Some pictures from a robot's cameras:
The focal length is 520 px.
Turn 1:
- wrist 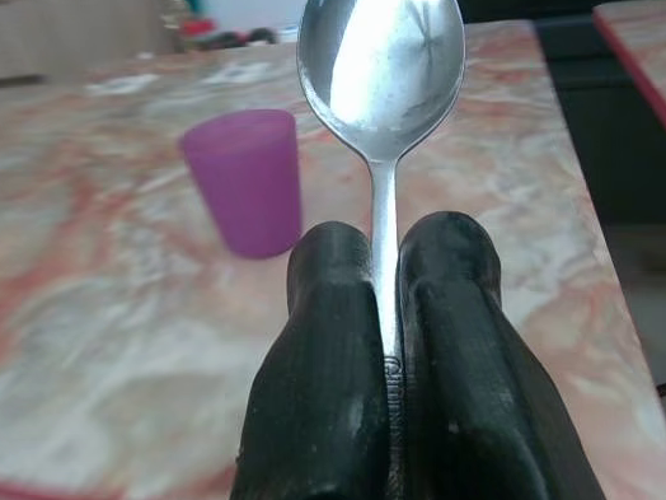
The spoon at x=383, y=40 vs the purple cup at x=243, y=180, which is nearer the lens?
The spoon
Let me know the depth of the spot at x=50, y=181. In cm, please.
Approximately 46.6 cm
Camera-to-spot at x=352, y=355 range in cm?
Approximately 6.4 cm
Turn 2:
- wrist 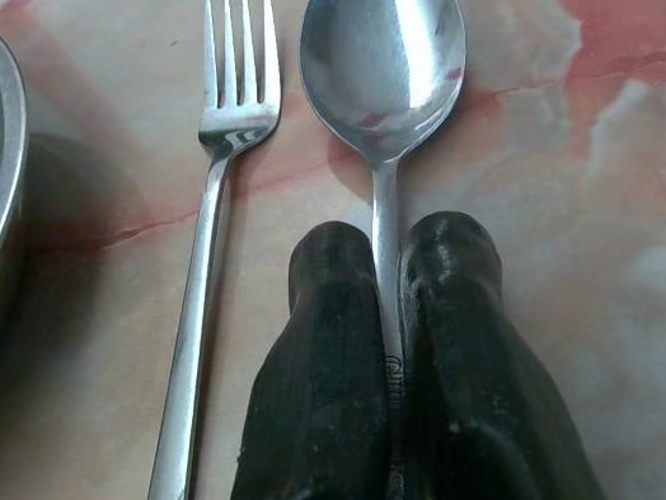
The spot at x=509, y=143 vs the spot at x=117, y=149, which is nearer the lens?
The spot at x=509, y=143
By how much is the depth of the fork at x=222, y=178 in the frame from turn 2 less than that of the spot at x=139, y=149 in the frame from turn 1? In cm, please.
37.4 cm
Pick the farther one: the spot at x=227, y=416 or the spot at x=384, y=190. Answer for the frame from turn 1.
The spot at x=227, y=416
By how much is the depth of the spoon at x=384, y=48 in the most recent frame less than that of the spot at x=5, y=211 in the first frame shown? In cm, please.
30.7 cm
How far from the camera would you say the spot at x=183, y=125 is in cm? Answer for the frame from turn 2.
Approximately 13.1 cm
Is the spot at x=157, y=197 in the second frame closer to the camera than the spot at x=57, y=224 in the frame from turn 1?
Yes
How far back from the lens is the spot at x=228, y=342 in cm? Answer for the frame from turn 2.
Approximately 9.9 cm
